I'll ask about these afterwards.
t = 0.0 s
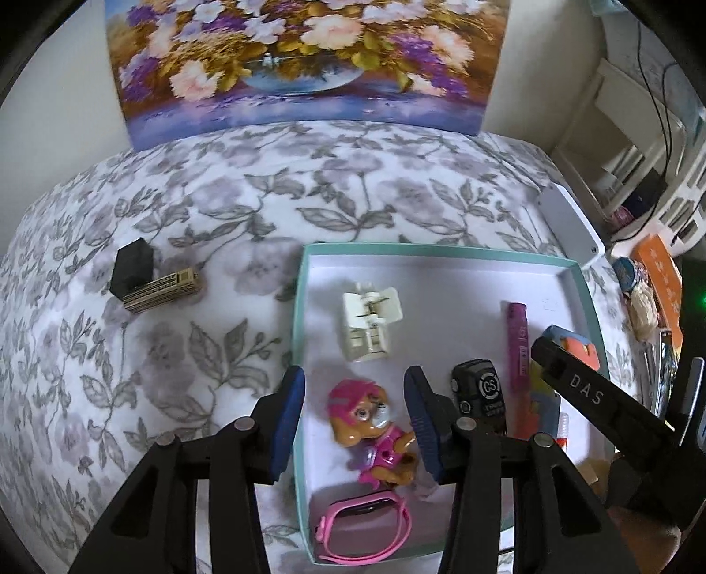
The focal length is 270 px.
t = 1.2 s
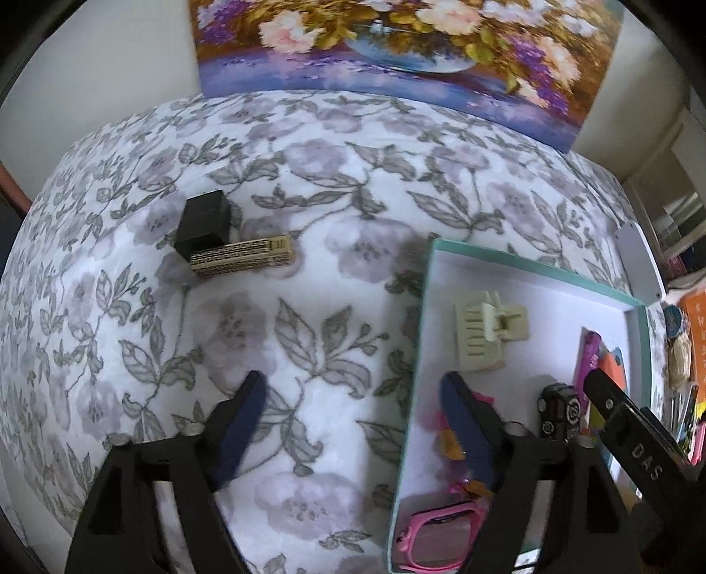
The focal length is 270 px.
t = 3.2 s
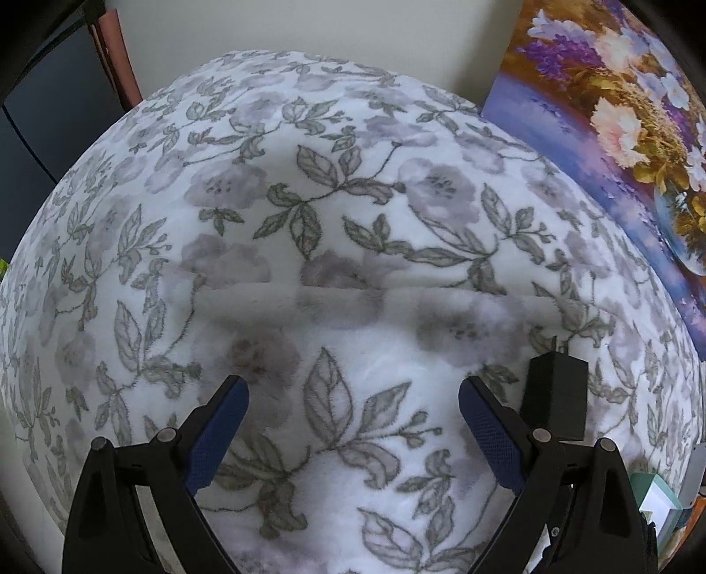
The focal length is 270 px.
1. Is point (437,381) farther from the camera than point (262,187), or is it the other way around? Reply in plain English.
It's point (262,187).
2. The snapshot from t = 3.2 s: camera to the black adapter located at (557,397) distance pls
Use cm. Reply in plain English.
Roughly 10.8 cm.
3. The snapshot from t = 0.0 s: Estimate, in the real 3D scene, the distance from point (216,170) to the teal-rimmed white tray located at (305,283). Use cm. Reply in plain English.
I get 20.5 cm.
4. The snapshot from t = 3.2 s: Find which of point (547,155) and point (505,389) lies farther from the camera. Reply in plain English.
Looks like point (547,155).
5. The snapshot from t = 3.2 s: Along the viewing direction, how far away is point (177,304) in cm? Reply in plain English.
The camera is 14.1 cm from point (177,304).
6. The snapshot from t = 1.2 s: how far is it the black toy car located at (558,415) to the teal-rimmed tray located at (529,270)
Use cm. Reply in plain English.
Looks like 11.3 cm.
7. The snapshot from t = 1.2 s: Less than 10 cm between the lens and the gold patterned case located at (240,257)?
Nope
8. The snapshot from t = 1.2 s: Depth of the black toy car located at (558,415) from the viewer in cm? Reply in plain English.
Maybe 13.8 cm.
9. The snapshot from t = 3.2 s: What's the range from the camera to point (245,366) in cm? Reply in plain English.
Roughly 13.4 cm.
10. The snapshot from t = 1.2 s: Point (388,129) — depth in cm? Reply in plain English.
It's 25.1 cm away.
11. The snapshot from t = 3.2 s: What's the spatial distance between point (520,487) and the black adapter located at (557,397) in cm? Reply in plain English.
About 8.2 cm apart.
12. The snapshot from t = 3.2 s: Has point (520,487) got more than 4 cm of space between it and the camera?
Yep
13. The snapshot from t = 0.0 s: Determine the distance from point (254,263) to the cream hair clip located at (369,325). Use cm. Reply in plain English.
Roughly 12.0 cm.
